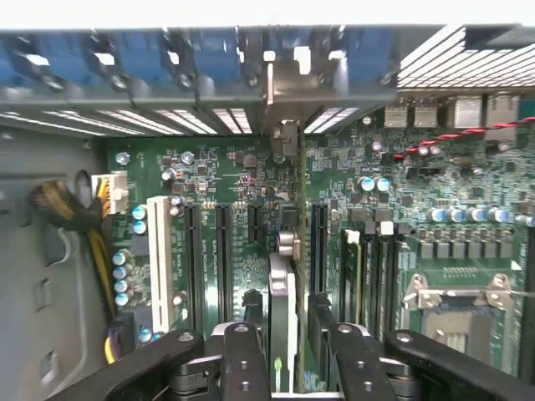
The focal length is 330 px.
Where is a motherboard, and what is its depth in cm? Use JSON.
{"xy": [394, 220], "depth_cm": 21.5}
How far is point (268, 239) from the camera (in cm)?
21.6
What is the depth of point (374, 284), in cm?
21.7
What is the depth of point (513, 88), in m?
0.17
